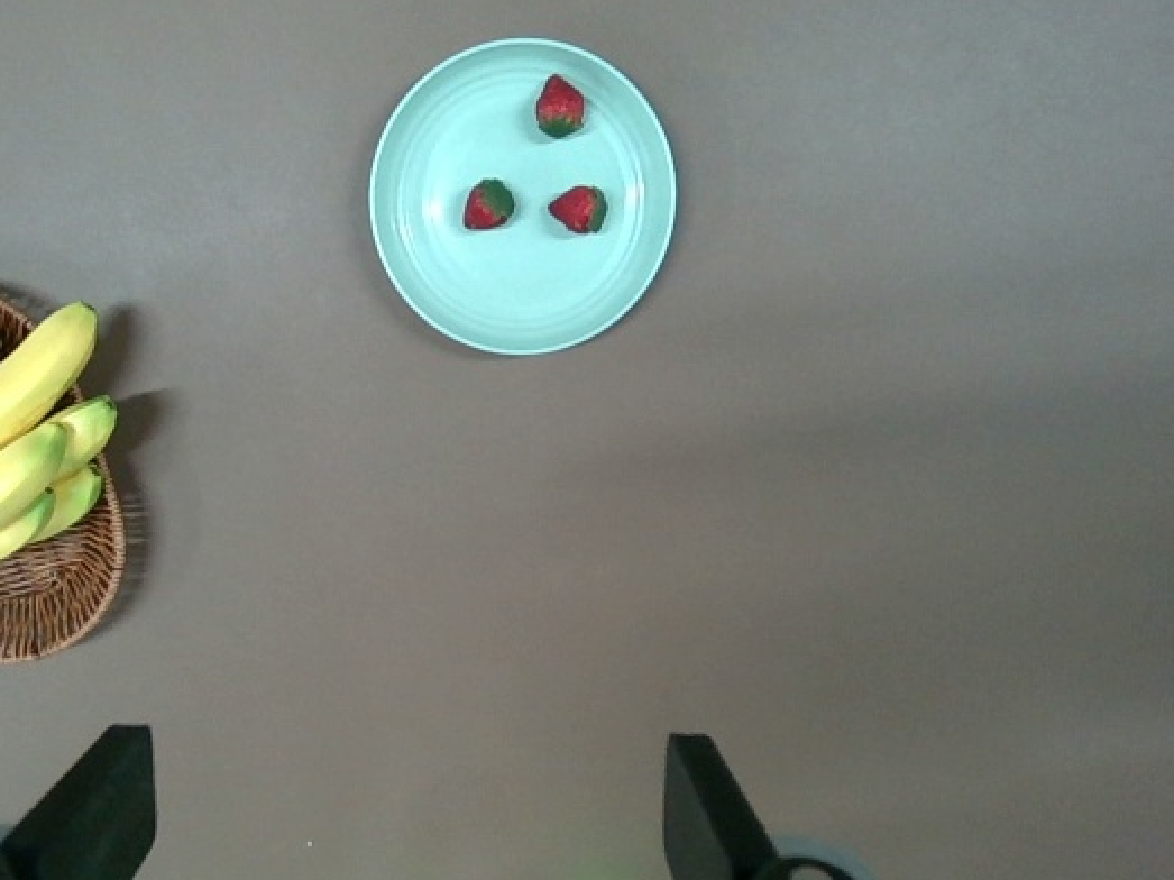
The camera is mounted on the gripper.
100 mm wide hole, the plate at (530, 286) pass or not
No.

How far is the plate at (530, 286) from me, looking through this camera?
Roughly 591 mm.

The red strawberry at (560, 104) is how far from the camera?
Roughly 544 mm.

